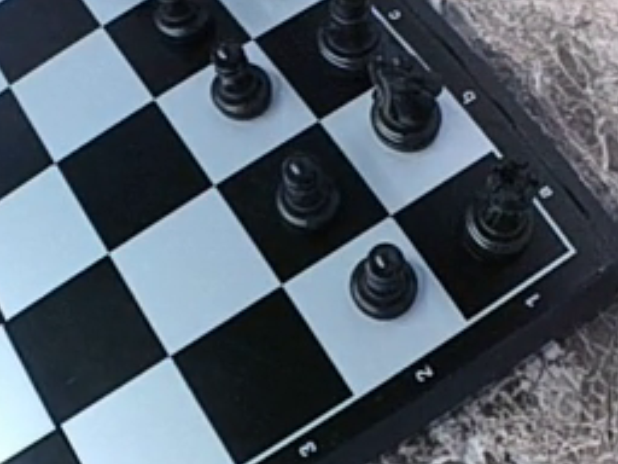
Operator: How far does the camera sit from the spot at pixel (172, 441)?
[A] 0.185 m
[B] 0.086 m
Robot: [A] 0.185 m
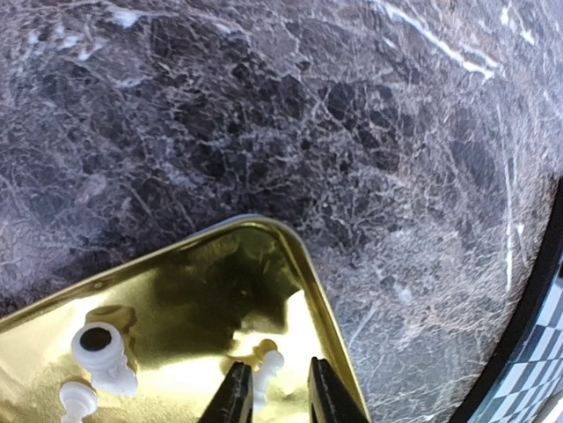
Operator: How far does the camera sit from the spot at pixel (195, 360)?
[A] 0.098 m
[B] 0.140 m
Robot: [A] 0.098 m
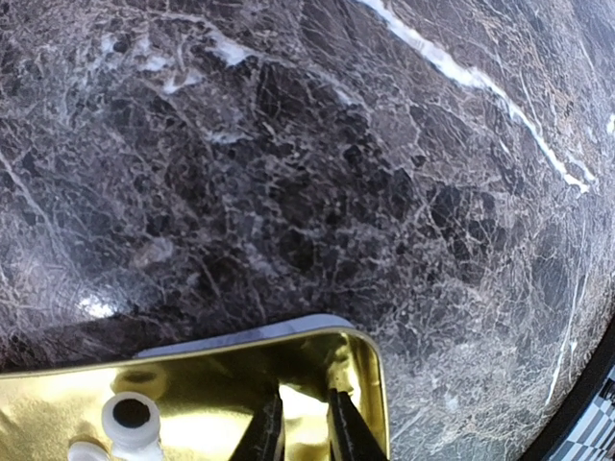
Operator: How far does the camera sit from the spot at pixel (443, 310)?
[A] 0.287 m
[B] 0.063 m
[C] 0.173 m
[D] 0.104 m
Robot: [D] 0.104 m
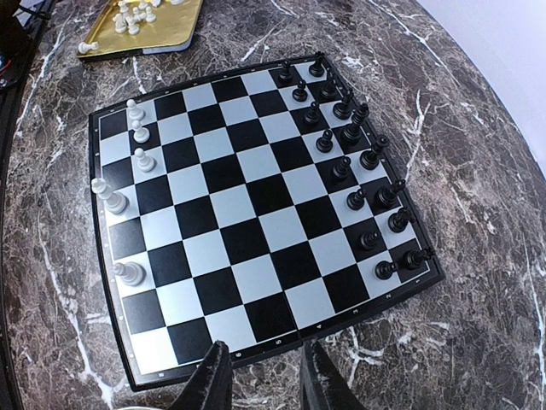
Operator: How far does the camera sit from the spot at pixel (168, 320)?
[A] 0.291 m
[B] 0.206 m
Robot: [B] 0.206 m
